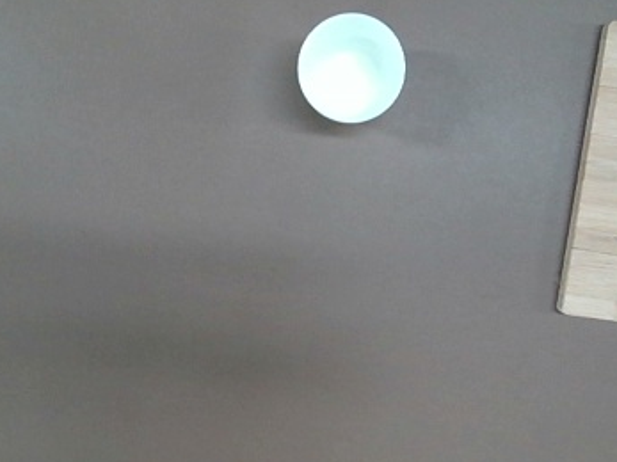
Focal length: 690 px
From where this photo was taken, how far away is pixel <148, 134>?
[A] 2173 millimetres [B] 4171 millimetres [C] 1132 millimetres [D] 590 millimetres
[D] 590 millimetres
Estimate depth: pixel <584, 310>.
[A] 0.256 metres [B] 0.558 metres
[B] 0.558 metres
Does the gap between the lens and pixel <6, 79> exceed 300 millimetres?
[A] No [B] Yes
[B] Yes
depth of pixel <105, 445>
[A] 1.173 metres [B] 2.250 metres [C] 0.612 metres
[C] 0.612 metres
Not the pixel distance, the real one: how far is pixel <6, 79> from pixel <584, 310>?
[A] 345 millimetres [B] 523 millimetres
[B] 523 millimetres
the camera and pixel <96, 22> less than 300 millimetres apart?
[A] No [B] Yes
[A] No
